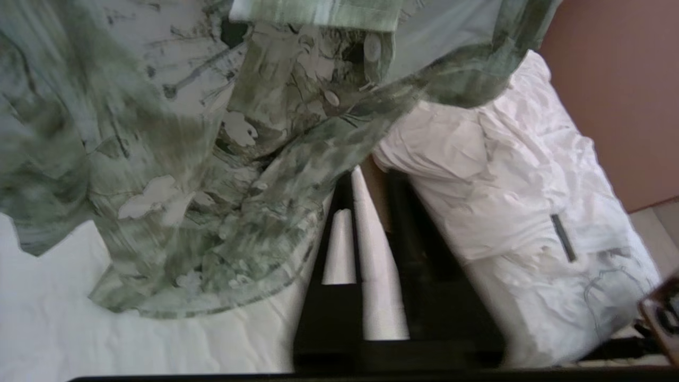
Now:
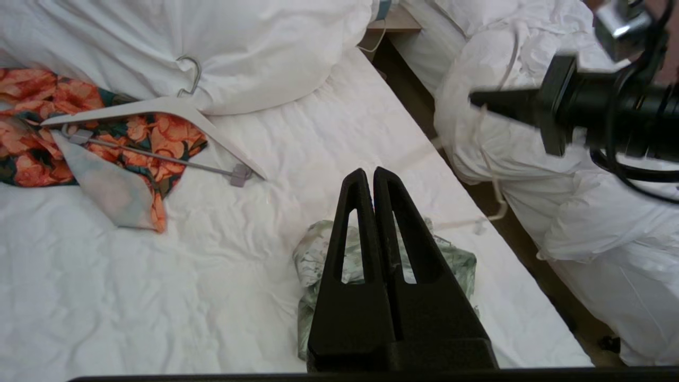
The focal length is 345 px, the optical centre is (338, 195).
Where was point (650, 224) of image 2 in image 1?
[518, 242]
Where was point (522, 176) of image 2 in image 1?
[429, 174]
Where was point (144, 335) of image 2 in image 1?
out of view
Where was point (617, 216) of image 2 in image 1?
[494, 229]
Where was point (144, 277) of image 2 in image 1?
out of view
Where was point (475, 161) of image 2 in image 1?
[392, 150]
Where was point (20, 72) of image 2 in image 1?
out of view
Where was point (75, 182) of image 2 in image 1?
out of view
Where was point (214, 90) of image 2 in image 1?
out of view
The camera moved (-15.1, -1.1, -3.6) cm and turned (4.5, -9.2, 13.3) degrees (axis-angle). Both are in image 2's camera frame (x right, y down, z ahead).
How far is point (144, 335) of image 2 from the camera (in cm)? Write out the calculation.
Match in image 1: out of view, so can't triangulate
Depth ~ 53.3 cm
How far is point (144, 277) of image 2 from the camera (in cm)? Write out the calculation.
Match in image 1: out of view, so can't triangulate
Depth ~ 58.6 cm
